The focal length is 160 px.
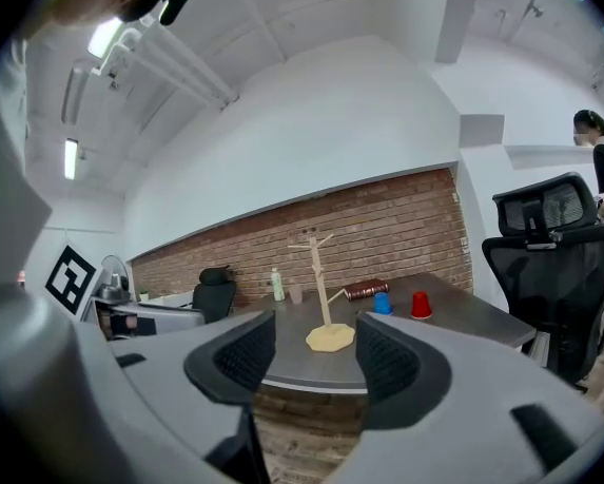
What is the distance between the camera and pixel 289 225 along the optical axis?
123.5 cm

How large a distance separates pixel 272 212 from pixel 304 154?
0.525 metres

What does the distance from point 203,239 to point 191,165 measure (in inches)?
35.57

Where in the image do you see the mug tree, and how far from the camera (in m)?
(319, 285), 0.495 m

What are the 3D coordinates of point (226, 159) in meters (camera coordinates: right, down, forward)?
(-0.731, -0.770, 1.326)

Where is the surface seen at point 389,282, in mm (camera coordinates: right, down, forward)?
(551, 260, 908)

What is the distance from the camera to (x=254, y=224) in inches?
53.45

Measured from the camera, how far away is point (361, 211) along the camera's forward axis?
1036 millimetres

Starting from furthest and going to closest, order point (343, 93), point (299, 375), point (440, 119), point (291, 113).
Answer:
point (291, 113) > point (343, 93) > point (440, 119) > point (299, 375)

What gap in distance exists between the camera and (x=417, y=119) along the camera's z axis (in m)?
0.730

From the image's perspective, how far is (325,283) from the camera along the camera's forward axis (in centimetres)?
112.5

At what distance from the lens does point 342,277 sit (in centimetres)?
108.3

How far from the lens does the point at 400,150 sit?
0.801 m

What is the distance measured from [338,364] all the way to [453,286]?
65.0 centimetres

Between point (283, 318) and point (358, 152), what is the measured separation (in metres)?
1.073

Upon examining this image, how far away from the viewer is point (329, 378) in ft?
1.001

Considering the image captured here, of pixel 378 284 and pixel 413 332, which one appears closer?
pixel 413 332

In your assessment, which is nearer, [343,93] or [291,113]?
[343,93]
